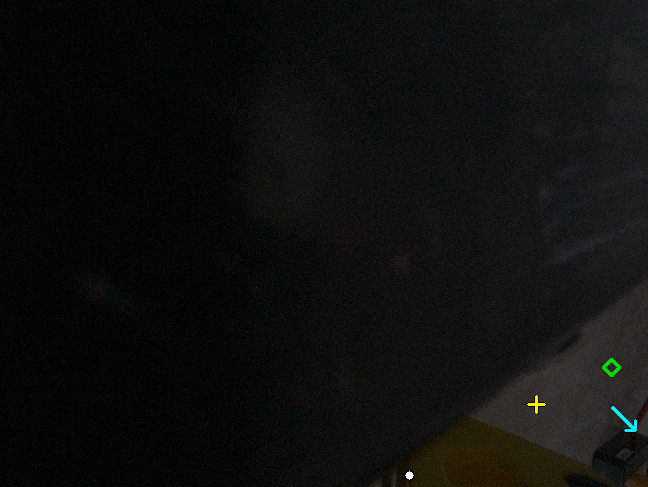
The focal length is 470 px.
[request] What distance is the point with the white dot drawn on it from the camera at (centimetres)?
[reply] Roughly 6.2 cm from the viewpoint.
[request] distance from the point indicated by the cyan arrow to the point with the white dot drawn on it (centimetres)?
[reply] I'd say 36.0 cm.
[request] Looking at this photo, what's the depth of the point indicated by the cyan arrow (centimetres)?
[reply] Maybe 33.3 cm.
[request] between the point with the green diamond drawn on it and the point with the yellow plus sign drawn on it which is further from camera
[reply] The farther one is the point with the green diamond drawn on it.
